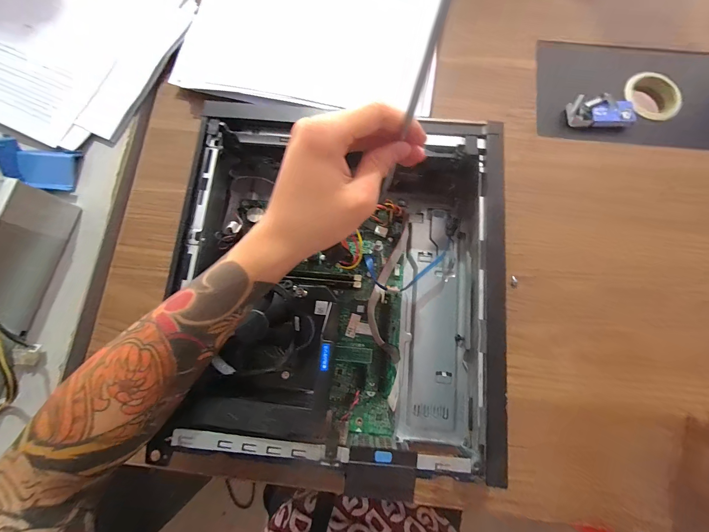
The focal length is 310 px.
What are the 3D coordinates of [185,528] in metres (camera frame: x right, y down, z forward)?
(-0.499, 0.777, 0.904)

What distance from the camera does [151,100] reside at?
1.344ft

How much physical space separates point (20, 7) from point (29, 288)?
0.51m

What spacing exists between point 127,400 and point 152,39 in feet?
1.60

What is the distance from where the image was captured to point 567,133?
40.1 centimetres

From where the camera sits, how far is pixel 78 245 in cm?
37.2

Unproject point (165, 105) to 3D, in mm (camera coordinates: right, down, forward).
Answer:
(-256, -217, 414)

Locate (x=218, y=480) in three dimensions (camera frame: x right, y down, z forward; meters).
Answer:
(-0.431, 0.679, 0.968)

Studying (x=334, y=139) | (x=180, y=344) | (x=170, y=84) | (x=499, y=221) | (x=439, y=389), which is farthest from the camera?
(x=170, y=84)

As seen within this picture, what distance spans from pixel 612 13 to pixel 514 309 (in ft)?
1.54

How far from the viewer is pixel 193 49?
1.345ft

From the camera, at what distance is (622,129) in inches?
16.12

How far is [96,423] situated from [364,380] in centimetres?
21.9

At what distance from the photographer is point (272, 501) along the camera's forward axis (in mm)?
505

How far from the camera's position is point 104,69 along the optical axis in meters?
0.41

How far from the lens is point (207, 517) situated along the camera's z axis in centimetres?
94.4

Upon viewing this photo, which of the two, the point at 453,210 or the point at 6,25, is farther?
the point at 6,25

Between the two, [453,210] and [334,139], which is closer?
[334,139]

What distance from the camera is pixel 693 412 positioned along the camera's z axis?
32.1cm

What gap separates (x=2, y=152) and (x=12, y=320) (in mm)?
208

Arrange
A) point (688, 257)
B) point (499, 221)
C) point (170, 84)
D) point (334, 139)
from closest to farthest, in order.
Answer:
point (334, 139) → point (499, 221) → point (688, 257) → point (170, 84)

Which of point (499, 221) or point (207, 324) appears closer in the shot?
point (207, 324)

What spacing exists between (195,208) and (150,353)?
14.2 cm
